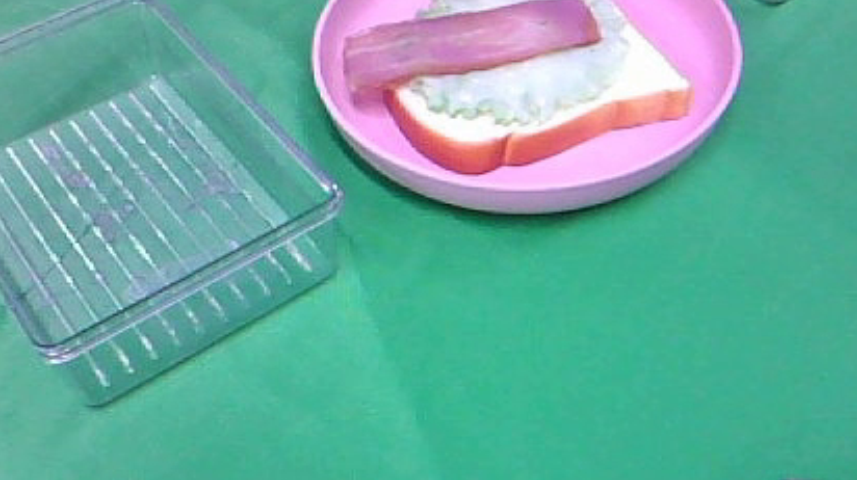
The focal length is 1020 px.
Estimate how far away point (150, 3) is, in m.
0.515
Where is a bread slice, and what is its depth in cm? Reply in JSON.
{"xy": [645, 92], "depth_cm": 49.6}
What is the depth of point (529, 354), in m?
0.432
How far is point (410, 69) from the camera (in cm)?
50.3
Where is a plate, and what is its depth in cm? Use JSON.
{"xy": [674, 5], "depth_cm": 54.2}
